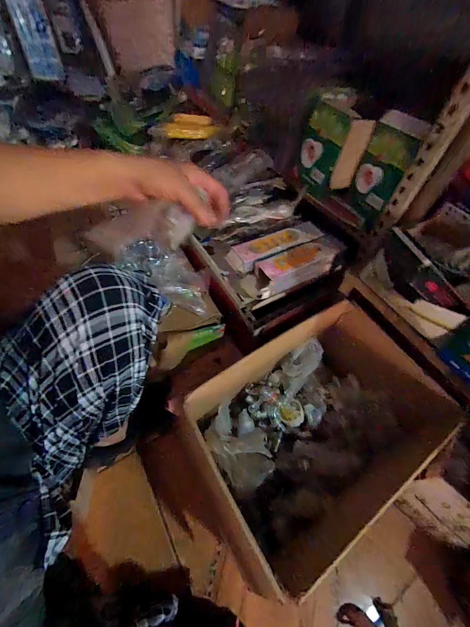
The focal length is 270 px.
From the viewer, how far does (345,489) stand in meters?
0.532

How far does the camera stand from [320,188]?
609 mm

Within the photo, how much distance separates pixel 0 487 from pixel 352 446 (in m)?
0.590

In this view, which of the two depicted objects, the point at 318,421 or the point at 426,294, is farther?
the point at 318,421

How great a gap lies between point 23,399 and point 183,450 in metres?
0.416

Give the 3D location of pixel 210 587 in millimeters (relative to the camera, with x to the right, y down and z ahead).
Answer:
(-48, 522, 511)

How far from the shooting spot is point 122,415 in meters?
0.403

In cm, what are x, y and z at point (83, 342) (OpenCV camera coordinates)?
(-17.7, 3.4, 31.4)

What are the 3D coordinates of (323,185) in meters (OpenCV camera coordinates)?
(0.199, -0.285, 0.601)

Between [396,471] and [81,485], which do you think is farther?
[81,485]

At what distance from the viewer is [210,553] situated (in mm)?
533

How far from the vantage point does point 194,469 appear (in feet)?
2.018

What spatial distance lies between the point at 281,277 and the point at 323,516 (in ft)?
1.534

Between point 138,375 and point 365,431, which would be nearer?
point 138,375

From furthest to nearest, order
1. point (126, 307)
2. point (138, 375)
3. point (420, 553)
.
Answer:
point (420, 553), point (138, 375), point (126, 307)

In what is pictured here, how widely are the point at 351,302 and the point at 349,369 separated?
0.165 meters

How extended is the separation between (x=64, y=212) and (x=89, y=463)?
552mm

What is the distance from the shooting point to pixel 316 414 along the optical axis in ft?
1.973

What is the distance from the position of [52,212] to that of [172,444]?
1.808 ft

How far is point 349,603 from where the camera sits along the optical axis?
512 mm

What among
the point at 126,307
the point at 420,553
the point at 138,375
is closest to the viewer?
the point at 126,307

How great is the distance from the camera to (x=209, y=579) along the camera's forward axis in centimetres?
51.7

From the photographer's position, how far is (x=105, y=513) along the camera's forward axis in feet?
1.814
